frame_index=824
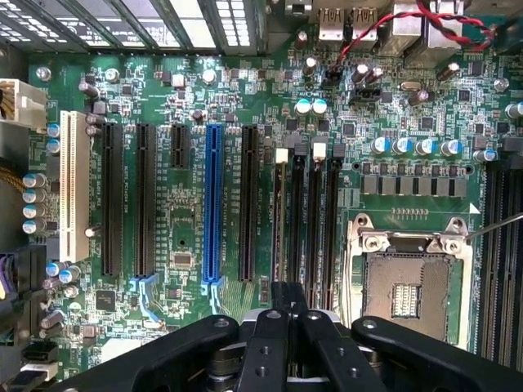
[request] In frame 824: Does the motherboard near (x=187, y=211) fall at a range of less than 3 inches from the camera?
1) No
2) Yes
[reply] 1
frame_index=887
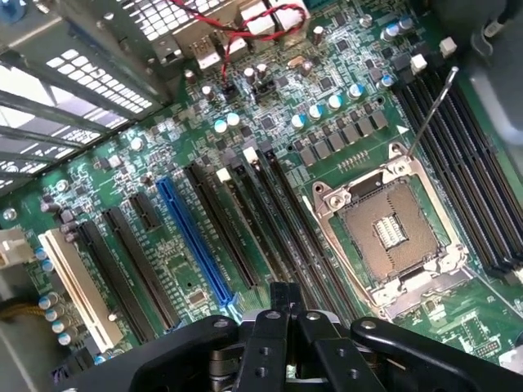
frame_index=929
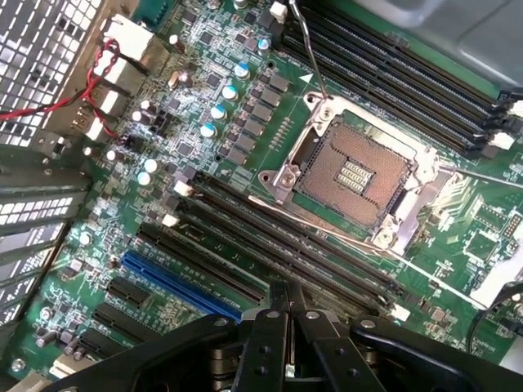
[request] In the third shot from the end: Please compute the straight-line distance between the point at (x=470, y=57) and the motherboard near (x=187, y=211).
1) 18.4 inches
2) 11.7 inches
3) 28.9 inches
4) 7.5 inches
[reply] 4
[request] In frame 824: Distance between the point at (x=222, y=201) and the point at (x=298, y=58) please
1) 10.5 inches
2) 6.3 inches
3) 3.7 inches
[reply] 3
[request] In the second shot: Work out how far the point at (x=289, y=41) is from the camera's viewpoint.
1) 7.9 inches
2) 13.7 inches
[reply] 1
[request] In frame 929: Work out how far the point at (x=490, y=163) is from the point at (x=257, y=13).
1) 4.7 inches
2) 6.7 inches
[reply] 2
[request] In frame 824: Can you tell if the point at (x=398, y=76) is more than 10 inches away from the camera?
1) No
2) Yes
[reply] 1
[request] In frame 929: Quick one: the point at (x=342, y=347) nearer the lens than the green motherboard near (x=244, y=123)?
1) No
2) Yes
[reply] 2
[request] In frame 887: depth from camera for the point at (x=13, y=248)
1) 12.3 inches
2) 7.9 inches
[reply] 2
